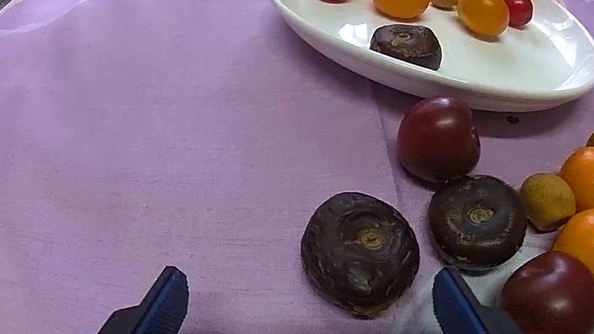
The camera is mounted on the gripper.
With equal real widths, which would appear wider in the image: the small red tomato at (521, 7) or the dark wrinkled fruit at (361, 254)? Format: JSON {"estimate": "the dark wrinkled fruit"}
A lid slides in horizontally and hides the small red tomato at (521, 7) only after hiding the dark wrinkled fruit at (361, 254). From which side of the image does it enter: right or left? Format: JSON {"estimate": "left"}
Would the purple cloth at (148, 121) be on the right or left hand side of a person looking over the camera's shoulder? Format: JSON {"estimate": "left"}
